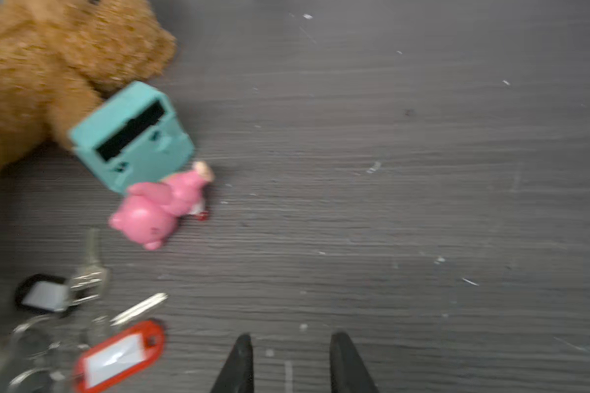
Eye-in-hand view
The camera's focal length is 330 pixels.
Query: If the camera had to face away from the teal toy at (132, 143), which way would it rotate, right or left? Answer in JSON.
Result: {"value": "right"}
Query: Turn the image a quarter turn anticlockwise: which of the teal toy at (132, 143) or the red tag at (129, 352) is then nearer the left-hand edge? Answer in JSON.
Result: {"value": "the teal toy"}
Query: In a top-to-bottom list of what's in the photo, would the red tag at (129, 352) be placed ahead of the teal toy at (132, 143)? Answer in JSON.
Result: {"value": "no"}
